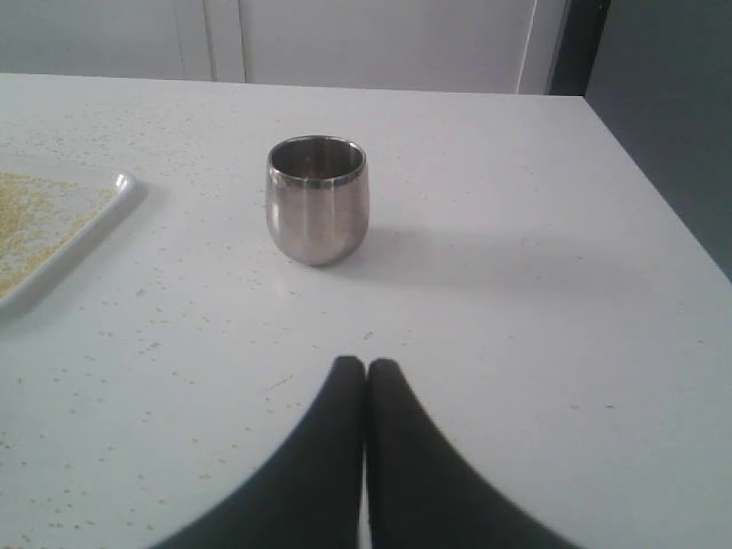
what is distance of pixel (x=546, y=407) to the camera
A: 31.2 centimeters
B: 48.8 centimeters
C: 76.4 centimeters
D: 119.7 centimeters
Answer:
A: 31.2 centimeters
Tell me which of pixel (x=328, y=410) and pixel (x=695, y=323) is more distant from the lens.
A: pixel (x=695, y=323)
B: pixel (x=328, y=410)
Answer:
A: pixel (x=695, y=323)
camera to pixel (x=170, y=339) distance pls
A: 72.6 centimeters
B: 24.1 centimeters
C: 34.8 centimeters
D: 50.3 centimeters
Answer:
C: 34.8 centimeters
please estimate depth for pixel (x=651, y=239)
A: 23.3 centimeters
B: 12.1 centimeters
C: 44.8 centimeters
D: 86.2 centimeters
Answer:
C: 44.8 centimeters
